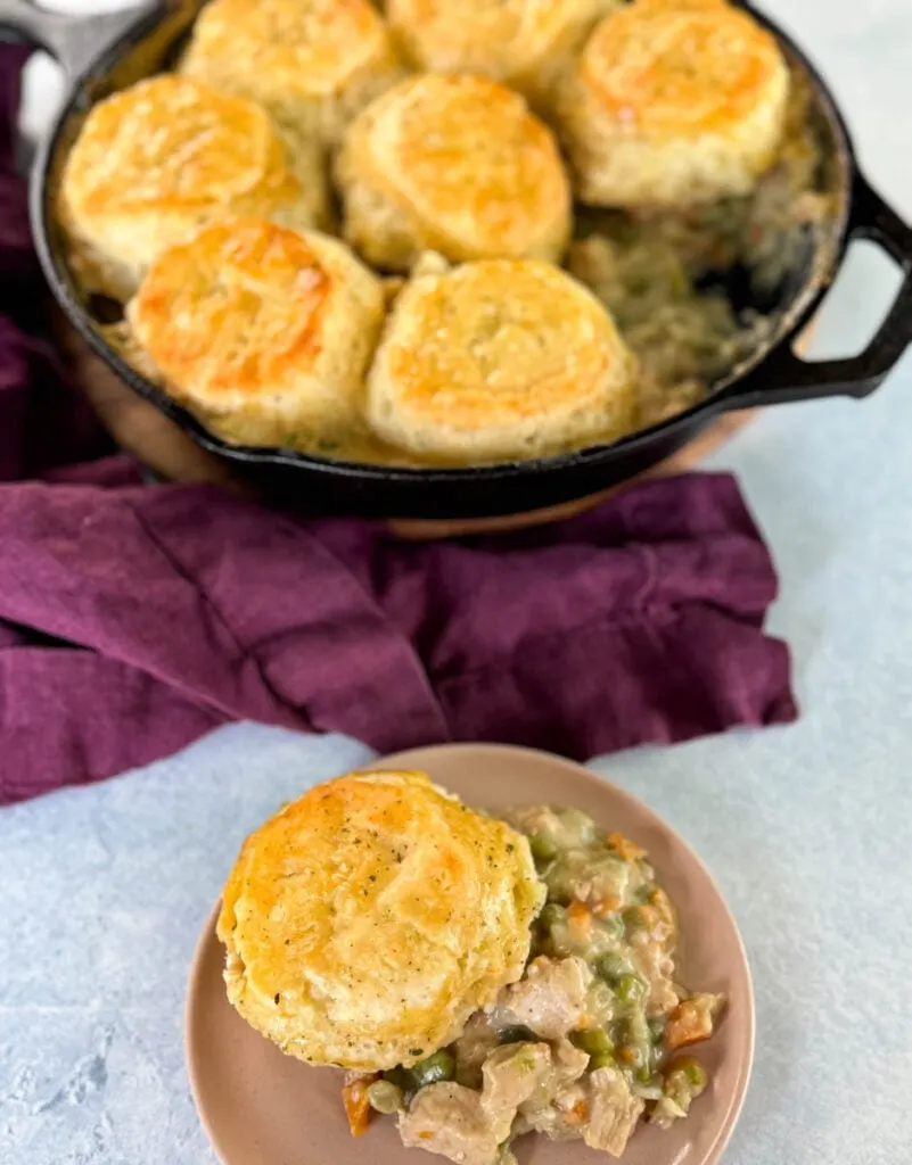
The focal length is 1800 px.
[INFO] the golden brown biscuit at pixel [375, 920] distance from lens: 445 mm
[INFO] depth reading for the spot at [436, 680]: 556 mm
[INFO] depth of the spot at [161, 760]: 552 mm
